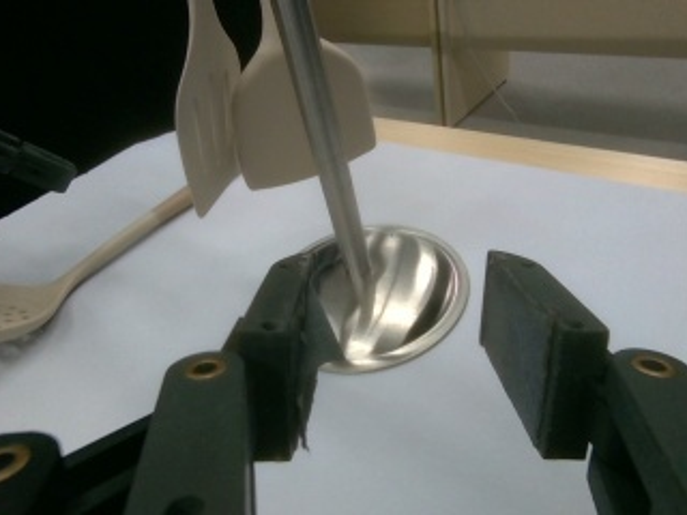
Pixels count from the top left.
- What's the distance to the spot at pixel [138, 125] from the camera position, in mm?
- 1063 millimetres
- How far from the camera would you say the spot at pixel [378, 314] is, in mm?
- 310 millimetres
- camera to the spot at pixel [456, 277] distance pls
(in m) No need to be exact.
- 0.32 metres
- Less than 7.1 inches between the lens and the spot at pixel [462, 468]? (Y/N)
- N
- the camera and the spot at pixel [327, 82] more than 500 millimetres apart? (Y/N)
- N
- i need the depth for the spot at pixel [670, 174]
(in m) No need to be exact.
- 0.40 metres
